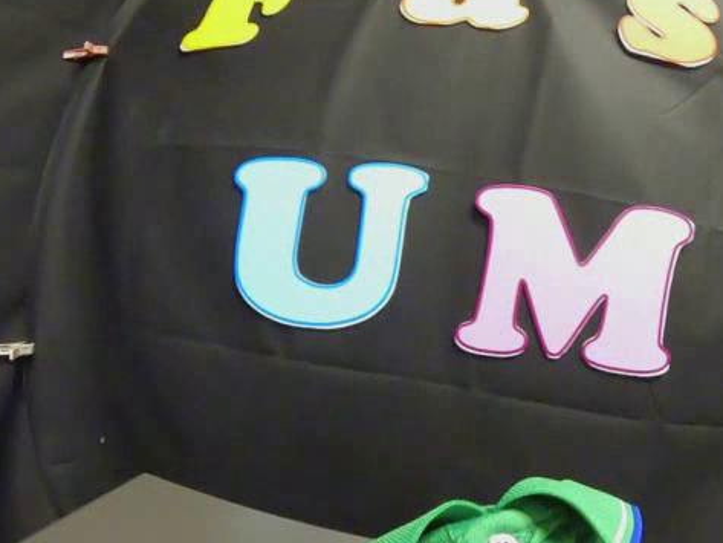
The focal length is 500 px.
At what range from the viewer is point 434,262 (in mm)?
799

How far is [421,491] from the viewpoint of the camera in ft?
2.59

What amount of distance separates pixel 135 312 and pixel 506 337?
2.322 feet

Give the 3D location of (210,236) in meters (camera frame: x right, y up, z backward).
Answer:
(-0.277, 0.080, -0.884)

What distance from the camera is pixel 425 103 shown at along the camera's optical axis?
812 millimetres

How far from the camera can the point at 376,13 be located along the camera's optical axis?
2.733 ft

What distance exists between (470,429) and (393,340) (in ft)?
0.69

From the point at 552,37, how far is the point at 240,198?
63.1 centimetres

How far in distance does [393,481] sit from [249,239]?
1.774ft

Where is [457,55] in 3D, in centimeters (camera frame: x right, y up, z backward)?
(13.7, 44.2, -80.3)

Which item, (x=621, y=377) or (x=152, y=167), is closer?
(x=621, y=377)

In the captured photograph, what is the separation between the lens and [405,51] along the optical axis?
0.82 metres

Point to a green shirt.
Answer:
[437, 542]

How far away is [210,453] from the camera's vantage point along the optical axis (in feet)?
2.96

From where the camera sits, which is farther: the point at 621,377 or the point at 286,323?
the point at 286,323

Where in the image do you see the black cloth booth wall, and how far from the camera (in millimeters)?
[500, 427], 759 millimeters

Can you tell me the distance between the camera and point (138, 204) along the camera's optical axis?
3.021 feet

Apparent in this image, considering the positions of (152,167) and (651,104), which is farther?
(152,167)

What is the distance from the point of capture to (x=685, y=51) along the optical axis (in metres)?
0.72
